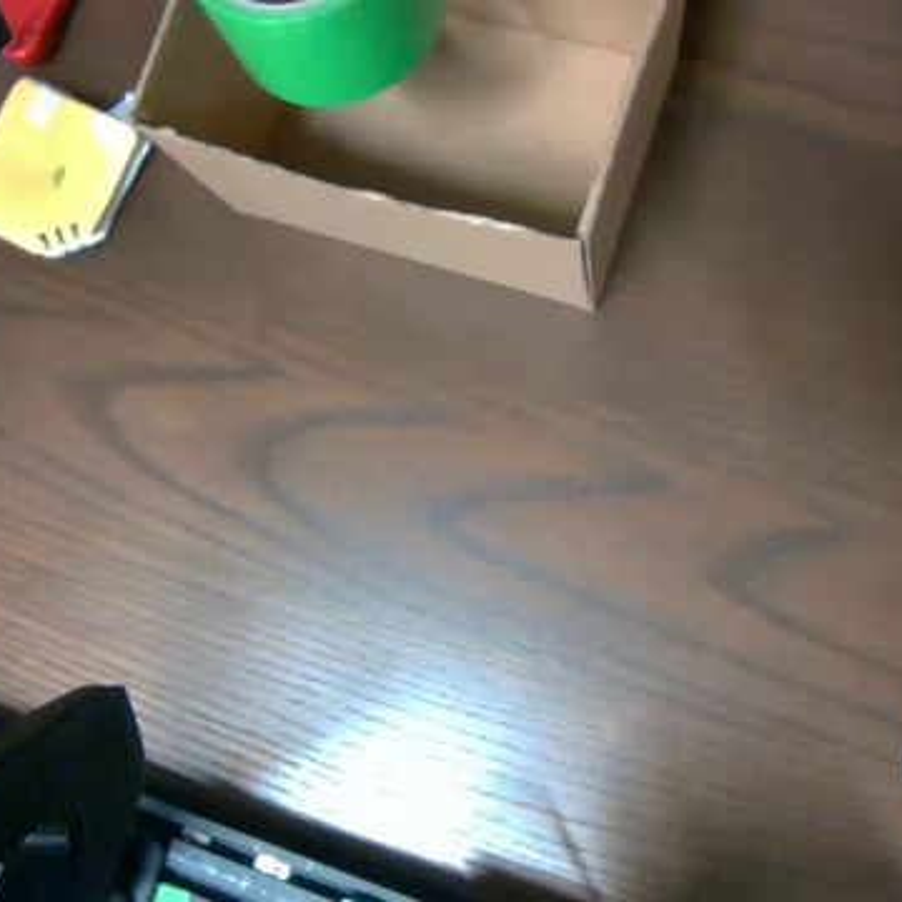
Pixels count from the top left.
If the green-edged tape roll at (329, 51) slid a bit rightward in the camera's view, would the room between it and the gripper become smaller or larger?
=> Smaller.
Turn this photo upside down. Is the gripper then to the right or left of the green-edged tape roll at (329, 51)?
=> Left.
